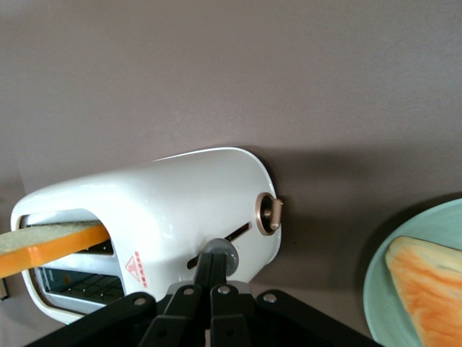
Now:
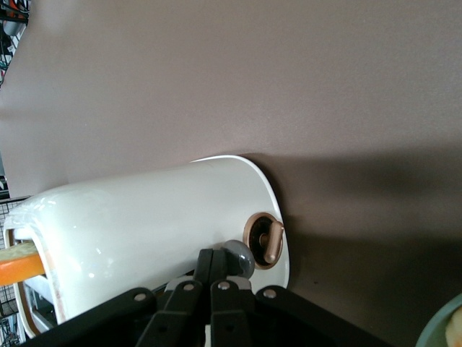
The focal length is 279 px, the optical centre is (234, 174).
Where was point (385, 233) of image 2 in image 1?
[346, 200]
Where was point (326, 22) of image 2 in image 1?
[306, 48]
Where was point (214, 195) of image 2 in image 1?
[228, 176]
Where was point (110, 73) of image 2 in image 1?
[88, 66]
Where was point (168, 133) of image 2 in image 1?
[157, 126]
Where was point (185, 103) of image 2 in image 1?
[176, 100]
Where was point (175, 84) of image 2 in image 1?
[166, 83]
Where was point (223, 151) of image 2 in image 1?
[216, 143]
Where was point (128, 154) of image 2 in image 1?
[109, 146]
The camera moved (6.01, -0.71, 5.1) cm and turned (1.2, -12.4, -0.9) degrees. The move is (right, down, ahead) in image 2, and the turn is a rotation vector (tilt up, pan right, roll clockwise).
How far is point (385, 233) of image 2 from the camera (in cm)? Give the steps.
Same point in image 1: (346, 200)
Lens distortion: small
Without the rotation = (346, 200) rotated by (-1.2, 12.4, 0.9) degrees = (424, 212)
Parallax in x = 424 − 385 = 39 px
Pixels from centre = 424 − 234 = 190 px
Depth = (focal length × move right − pixels from centre × move ahead) / parallax = (279 × 6.01 − 190 × 5.1) / 39 = (1676.79 − 969) / 39 = 707.79 / 39 = 18.1 cm
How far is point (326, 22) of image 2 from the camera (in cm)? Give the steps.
Same point in image 1: (306, 48)
Lens distortion: small
Without the rotation = (306, 48) rotated by (-1.2, 12.4, 0.9) degrees = (376, 46)
Parallax in x = 376 − 326 = 50 px
Pixels from centre = 376 − 234 = 142 px
Depth = (focal length × move right − pixels from centre × move ahead) / parallax = (279 × 6.01 − 142 × 5.1) / 50 = (1676.79 − 724.2) / 50 = 952.59 / 50 = 19.1 cm
